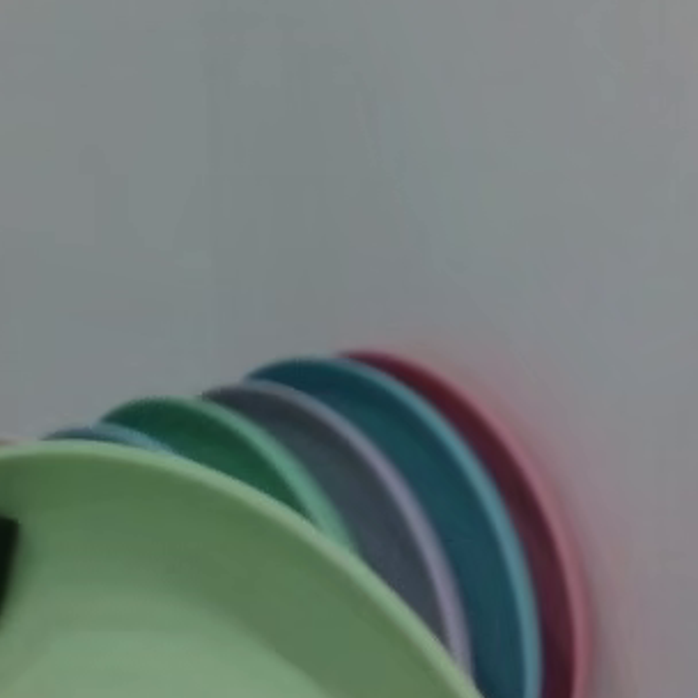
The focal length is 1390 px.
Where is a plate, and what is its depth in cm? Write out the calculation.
Position in the image: (455, 487)
Endpoints: (322, 359), (541, 662)
Size in pixels = √((541 − 322)² + (662 − 359)²) = 374 px
Actual size ≈ 13.1 cm
Distance = focal length × actual size ÷ size in pixels = 1390 × 13.1 ÷ 374 = 48.7 cm
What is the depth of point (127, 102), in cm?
62.9
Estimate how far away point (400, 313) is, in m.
0.542
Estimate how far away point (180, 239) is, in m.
0.622
